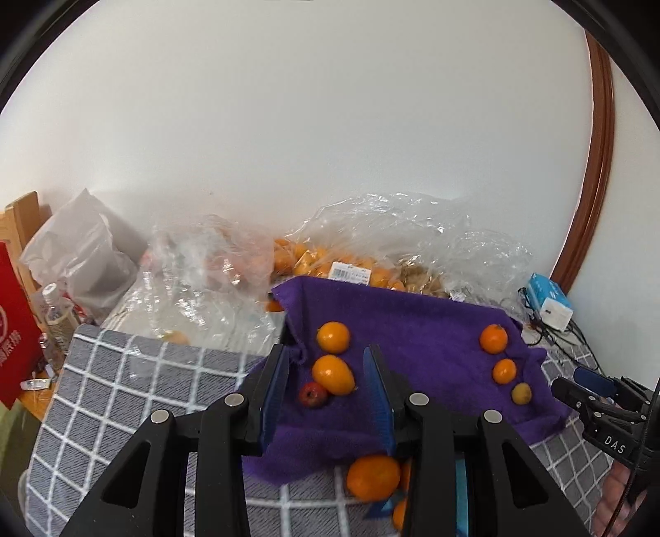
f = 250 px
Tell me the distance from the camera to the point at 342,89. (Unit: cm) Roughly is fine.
about 31 cm
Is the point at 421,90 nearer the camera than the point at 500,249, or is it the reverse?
the point at 421,90
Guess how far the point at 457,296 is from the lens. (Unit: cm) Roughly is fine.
about 35 cm
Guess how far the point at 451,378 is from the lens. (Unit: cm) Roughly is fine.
about 25 cm
